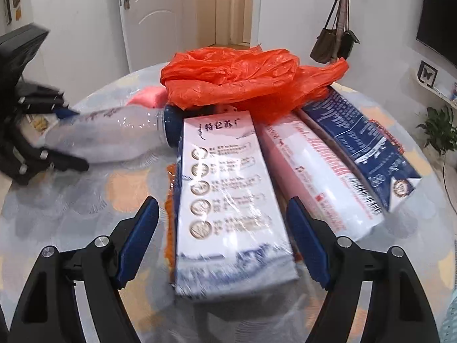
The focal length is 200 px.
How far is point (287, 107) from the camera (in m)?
0.151
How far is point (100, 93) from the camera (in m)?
0.294
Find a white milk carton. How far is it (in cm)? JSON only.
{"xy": [233, 241], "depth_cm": 7.9}
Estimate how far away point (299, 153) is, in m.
0.123
